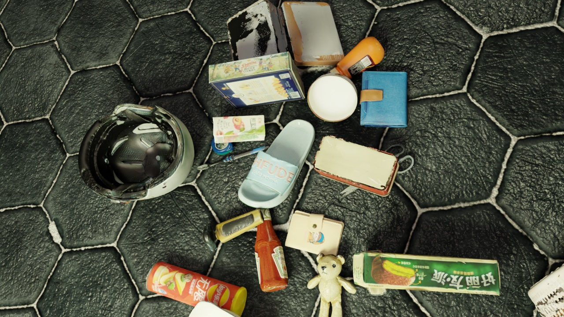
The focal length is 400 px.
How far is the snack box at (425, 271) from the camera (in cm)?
75.5
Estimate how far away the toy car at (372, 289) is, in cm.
83.1
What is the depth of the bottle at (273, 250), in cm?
88.7
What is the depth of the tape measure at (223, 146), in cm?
99.1
